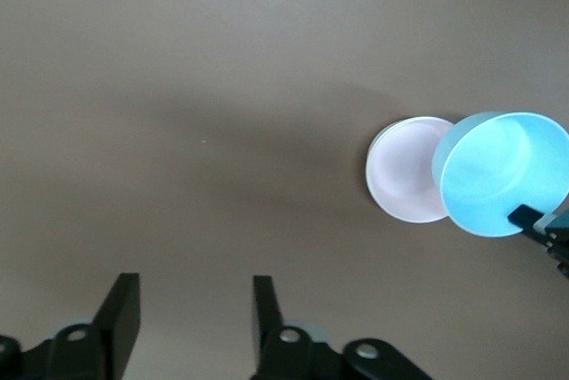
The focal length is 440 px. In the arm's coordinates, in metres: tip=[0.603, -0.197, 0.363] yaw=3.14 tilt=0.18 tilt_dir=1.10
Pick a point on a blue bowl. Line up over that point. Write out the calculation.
Blue bowl: at (499, 161)
Going straight down, the gripper lands at: (238, 109)
Error right in the image ≈ 0.287 m
Error up in the image ≈ -0.051 m
Image right, in the arm's axes = (cos(yaw), sin(yaw)) = (cos(3.14), sin(3.14)) = (-1.000, 0.002)
Image up, in the arm's axes = (-sin(yaw), cos(yaw)) = (-0.002, -1.000)
Move = error right × image right + error up × image up = 0.287 × (-1.000, 0.002) + (-0.051) × (-0.002, -1.000) = (-0.287, 0.052) m
New position = tip + move = (0.603, -0.197) + (-0.287, 0.052) = (0.316, -0.145) m
Distance to move = √((-0.287)² + 0.052²) = 0.292 m
Already lined up (within 0.02 m)? 0.292 ≥ 0.02, so no
